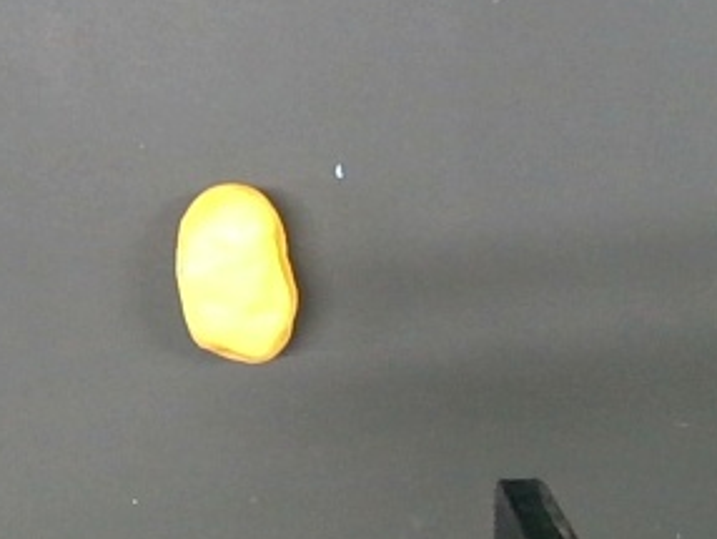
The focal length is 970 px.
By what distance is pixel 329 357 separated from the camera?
54.4cm

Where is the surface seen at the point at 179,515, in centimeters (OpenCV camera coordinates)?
(-10.2, 13.8, 55.6)

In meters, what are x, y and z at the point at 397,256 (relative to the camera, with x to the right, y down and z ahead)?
(0.020, -0.008, 0.535)

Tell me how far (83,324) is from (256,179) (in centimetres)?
12.5

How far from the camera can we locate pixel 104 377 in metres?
0.537

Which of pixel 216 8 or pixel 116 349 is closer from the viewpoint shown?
pixel 216 8

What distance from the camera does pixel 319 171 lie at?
52.2 centimetres

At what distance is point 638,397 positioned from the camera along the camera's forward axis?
560 millimetres

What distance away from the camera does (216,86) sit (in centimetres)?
50.9

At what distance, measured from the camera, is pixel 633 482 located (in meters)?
0.570

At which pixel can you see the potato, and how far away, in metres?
[236,274], 0.483 metres

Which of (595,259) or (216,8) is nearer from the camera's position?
(216,8)

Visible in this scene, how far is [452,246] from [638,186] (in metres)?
0.105

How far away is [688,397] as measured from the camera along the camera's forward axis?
561mm

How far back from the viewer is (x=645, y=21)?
0.517m

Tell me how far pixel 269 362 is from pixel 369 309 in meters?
0.063

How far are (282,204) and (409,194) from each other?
0.227ft
